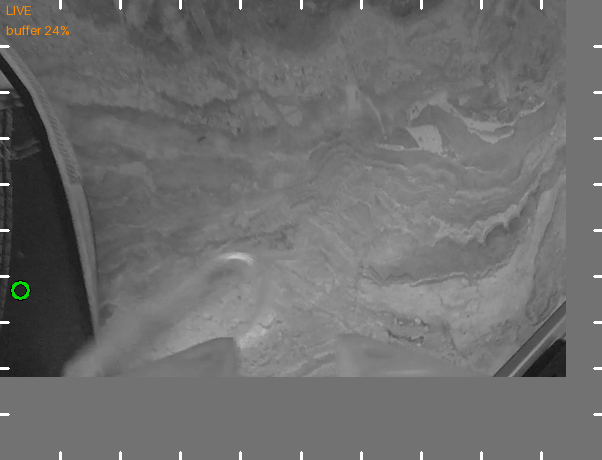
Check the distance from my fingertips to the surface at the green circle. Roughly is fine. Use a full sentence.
Measured from the fingertips, the surface at the green circle is 101 millimeters away.
